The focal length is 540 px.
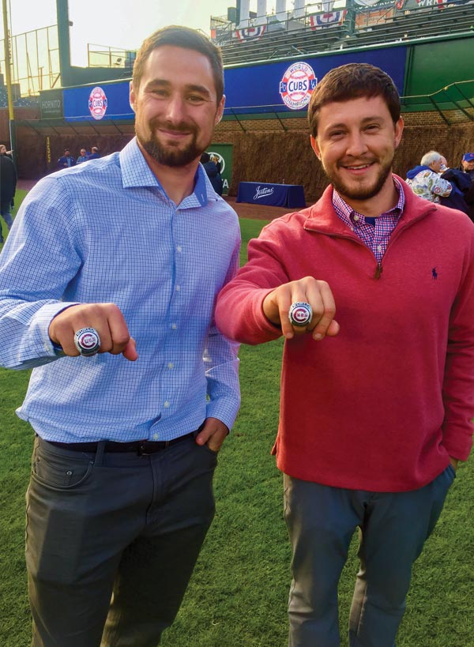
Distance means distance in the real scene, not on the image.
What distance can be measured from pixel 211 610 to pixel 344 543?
96 cm

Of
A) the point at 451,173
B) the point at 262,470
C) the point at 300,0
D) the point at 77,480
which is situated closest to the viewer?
the point at 77,480

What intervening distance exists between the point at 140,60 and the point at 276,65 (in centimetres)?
2099

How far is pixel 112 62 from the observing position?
1489 inches

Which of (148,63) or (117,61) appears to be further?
(117,61)

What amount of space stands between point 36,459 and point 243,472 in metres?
1.94

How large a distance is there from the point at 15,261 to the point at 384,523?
1.35 meters

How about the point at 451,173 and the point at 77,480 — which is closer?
the point at 77,480

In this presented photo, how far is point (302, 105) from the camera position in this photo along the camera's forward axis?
2055cm

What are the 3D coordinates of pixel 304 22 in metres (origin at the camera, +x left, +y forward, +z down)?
(-3.95, 31.47, -17.59)

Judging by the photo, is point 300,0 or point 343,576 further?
point 300,0

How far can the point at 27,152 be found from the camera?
33.6 meters

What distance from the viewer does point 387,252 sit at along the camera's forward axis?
1633 mm

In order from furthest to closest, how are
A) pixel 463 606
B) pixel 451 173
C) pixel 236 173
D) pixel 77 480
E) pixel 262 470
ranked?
pixel 236 173 → pixel 451 173 → pixel 262 470 → pixel 463 606 → pixel 77 480

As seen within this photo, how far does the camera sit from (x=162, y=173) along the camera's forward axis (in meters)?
1.67

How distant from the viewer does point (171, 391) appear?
162 cm

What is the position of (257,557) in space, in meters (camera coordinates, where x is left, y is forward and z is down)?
(-0.10, 2.68, 1.16)

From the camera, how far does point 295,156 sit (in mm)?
21016

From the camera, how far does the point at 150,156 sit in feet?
5.42

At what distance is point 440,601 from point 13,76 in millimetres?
47545

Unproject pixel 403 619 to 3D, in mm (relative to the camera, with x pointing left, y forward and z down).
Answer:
(-724, 2344, 1290)

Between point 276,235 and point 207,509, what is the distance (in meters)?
0.93

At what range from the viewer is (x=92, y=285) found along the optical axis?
1506mm
